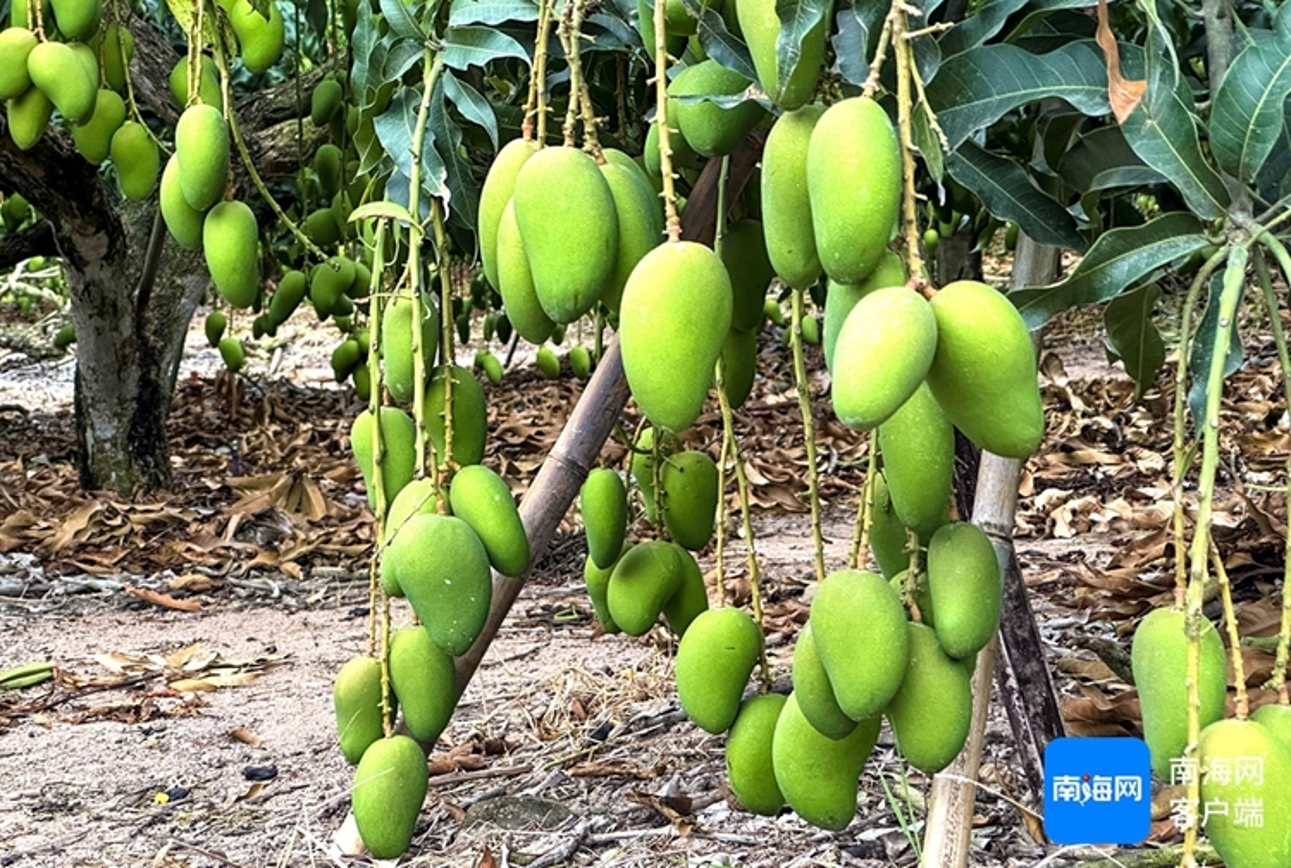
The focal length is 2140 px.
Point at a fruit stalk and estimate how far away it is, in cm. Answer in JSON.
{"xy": [1205, 520], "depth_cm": 118.3}
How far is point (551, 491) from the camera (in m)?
1.91
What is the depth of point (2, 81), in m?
2.10
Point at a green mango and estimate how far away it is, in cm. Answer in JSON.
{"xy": [673, 329], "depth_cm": 128.0}
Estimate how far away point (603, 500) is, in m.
1.84
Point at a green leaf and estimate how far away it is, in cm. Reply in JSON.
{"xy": [1114, 266], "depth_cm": 142.9}
